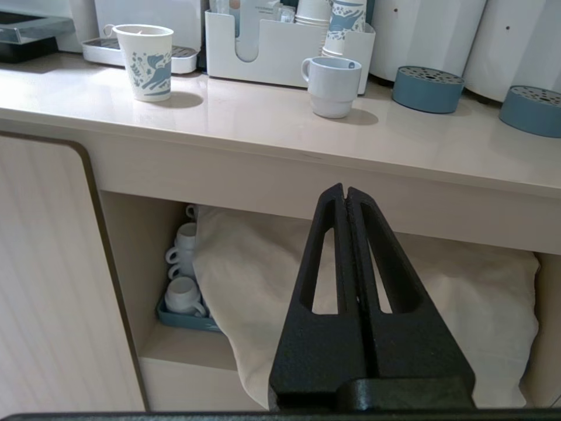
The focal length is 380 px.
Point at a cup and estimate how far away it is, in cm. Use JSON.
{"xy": [331, 73], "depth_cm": 52.4}
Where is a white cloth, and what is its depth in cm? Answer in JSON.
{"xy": [477, 276], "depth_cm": 74.5}
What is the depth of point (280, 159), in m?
0.47
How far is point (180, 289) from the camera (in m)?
0.80
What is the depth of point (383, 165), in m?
0.47
